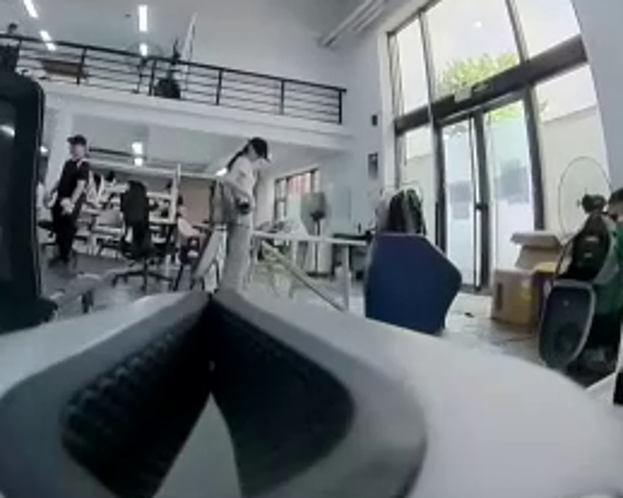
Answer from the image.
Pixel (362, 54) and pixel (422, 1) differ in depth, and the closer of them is pixel (422, 1).
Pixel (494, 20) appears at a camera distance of 4.05m.
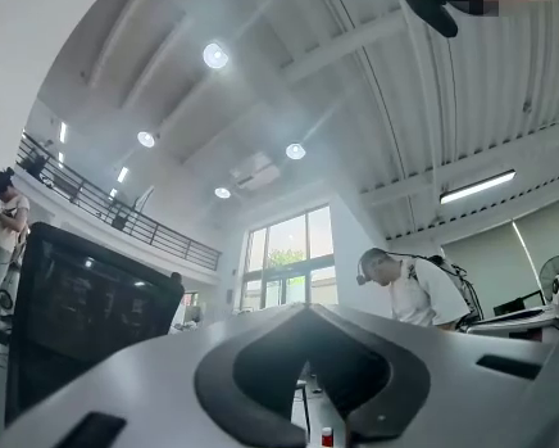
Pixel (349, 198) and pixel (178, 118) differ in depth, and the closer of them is pixel (349, 198).
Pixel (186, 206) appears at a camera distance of 6.38m.
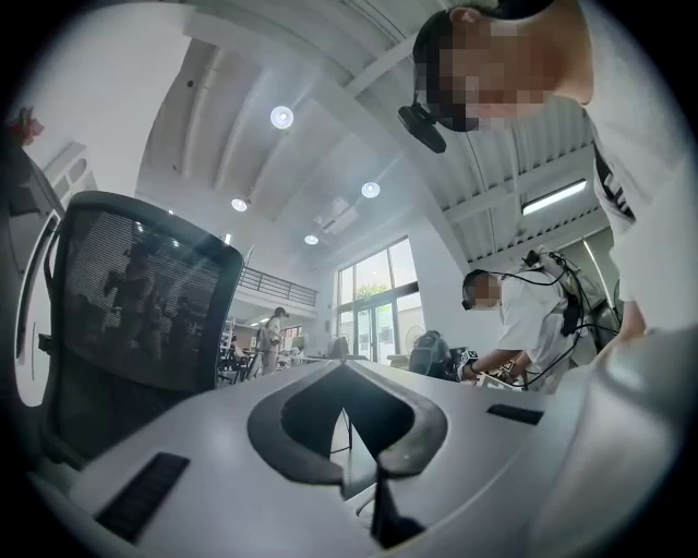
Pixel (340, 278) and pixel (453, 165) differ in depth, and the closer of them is pixel (453, 165).
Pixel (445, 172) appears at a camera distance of 1.51m.
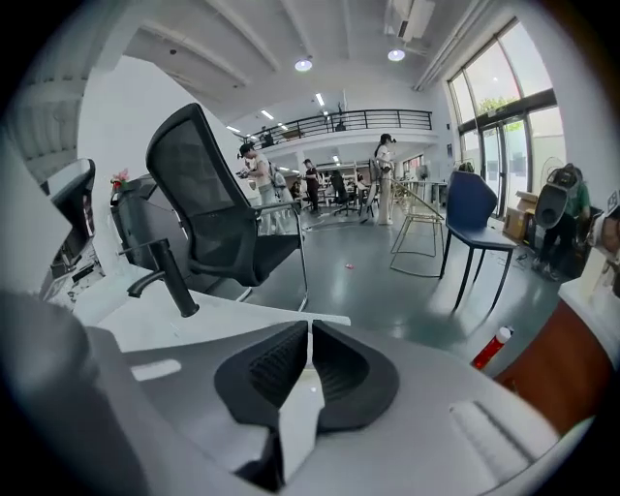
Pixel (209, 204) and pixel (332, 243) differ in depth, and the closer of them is pixel (209, 204).
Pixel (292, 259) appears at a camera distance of 1.54m.
